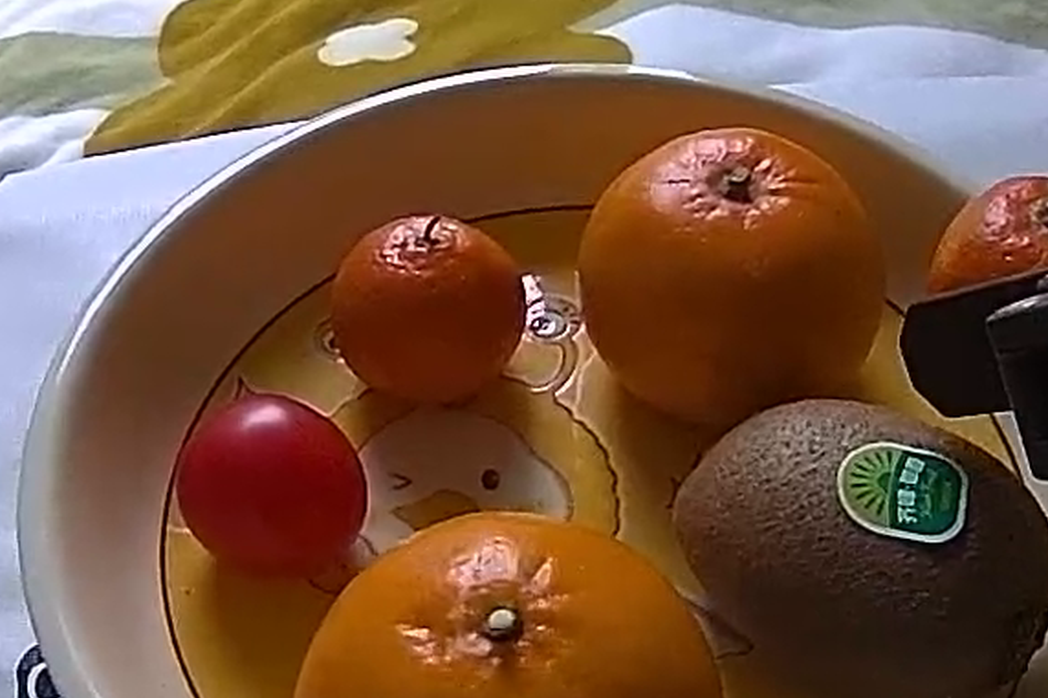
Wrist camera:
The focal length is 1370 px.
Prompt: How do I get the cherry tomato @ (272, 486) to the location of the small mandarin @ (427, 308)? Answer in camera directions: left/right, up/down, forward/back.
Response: 0.026 m right; 0.032 m up; 0.020 m forward

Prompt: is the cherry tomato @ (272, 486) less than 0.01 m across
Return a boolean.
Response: False

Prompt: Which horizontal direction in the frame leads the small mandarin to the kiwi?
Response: Right

